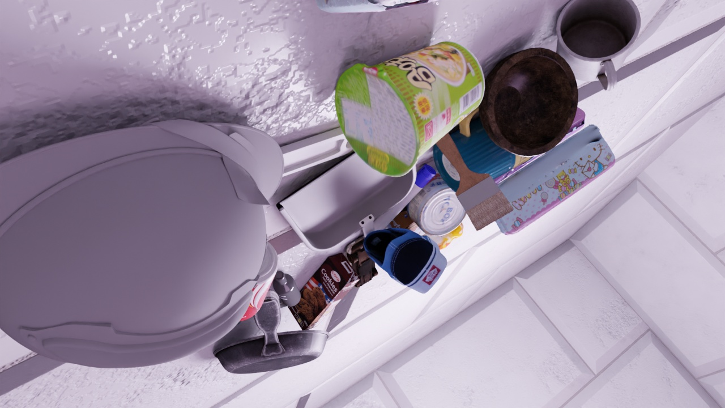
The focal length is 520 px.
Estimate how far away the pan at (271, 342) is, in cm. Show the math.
Edges: (219, 362), (281, 300)
Actual size ≈ 13.0 cm
Size in pixels = √((281 − 219)² + (362 − 300)²) = 88 px
Depth = focal length × actual size / size in pixels = 520 × 13.0 / 88 = 76.8 cm
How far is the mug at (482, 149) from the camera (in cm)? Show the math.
Edges: (432, 151), (531, 159)
Actual size ≈ 12.8 cm
Size in pixels = √((531 − 432)² + (159 − 151)²) = 99 px
Depth = focal length × actual size / size in pixels = 520 × 12.8 / 99 = 67.2 cm
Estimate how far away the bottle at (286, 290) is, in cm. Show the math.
Edges: (277, 271), (294, 305)
Actual size ≈ 5.4 cm
Size in pixels = √((294 − 277)² + (305 − 271)²) = 38 px
Depth = focal length × actual size / size in pixels = 520 × 5.4 / 38 = 73.9 cm
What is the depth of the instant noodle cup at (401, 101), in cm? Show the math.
Edges: (353, 151), (464, 47)
Actual size ≈ 13.3 cm
Size in pixels = √((464 − 353)² + (151 − 47)²) = 152 px
Depth = focal length × actual size / size in pixels = 520 × 13.3 / 152 = 45.5 cm
